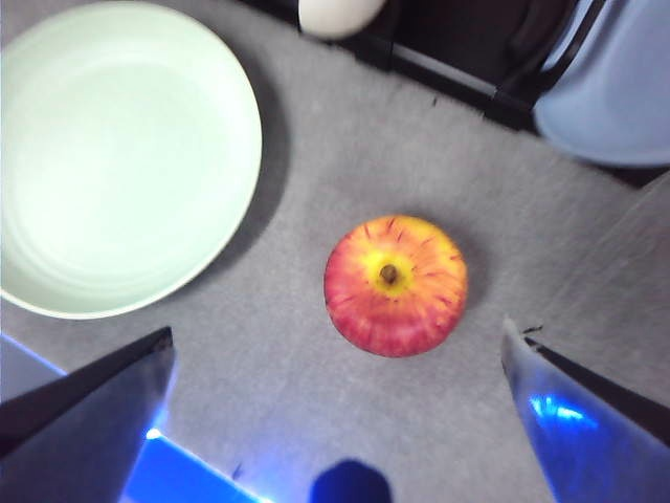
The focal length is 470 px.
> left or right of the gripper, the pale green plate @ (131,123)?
That's left.
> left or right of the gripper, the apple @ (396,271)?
That's right.
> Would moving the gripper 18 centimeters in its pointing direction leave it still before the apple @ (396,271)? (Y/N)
N
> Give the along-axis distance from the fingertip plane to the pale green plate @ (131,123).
That'd be 8 inches.
